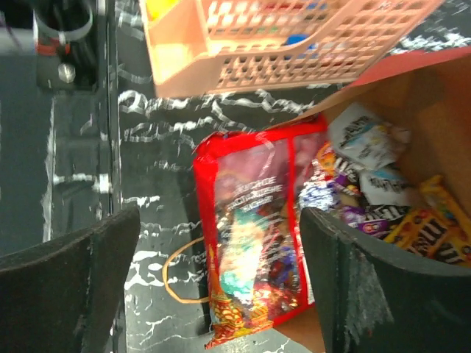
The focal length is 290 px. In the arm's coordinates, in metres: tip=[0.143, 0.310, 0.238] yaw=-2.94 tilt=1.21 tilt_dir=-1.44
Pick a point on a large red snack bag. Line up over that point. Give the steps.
Large red snack bag: at (251, 176)
Where the gripper would land: (191, 248)
Gap right in the picture: about 0.048 m
Gap up in the picture: about 0.060 m
Picture right, in the arm's axes = (cos(yaw), sin(yaw)) = (cos(-2.94), sin(-2.94)) = (-0.980, -0.200)
Picture up, in the arm's axes = (-sin(yaw), cos(yaw)) = (0.200, -0.980)
Move = gap right * picture right + gap up * picture up = 0.048 * (-0.980, -0.200) + 0.060 * (0.200, -0.980) = (-0.035, -0.068) m
Goal = tip + move = (0.143, 0.310) + (-0.035, -0.068) = (0.108, 0.242) m
Distance to move = sqrt((-0.035)^2 + (-0.068)^2) = 0.076 m
Lined up before moving (within 0.02 m)? 0.076 >= 0.02, so no
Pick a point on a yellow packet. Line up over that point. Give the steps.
Yellow packet: at (421, 233)
Where the gripper would land: (191, 248)
Gap right in the picture: about 0.287 m
Gap up in the picture: about 0.017 m
Picture right, in the arm's axes = (cos(yaw), sin(yaw)) = (cos(-2.94), sin(-2.94)) = (-0.980, -0.200)
Picture up, in the arm's axes = (-sin(yaw), cos(yaw)) = (0.200, -0.980)
Move = gap right * picture right + gap up * picture up = 0.287 * (-0.980, -0.200) + 0.017 * (0.200, -0.980) = (-0.278, -0.074) m
Goal = tip + move = (0.143, 0.310) + (-0.278, -0.074) = (-0.135, 0.236) m
Distance to move = sqrt((-0.278)^2 + (-0.074)^2) = 0.288 m
Lined up before moving (within 0.02 m)? 0.288 >= 0.02, so no
